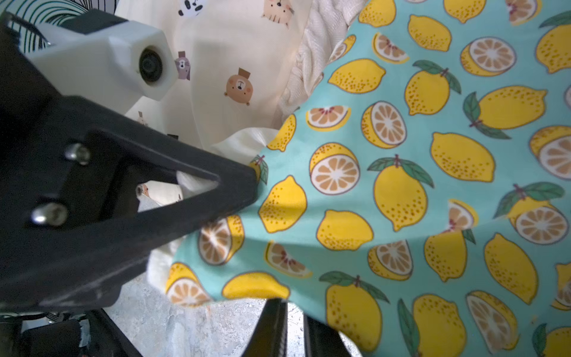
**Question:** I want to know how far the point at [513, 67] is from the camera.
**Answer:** 10 cm

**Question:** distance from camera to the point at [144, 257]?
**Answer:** 7 cm

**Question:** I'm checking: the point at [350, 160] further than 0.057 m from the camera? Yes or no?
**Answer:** yes

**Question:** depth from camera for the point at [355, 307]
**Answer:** 6 cm

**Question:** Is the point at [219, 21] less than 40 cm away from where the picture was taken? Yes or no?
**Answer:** yes

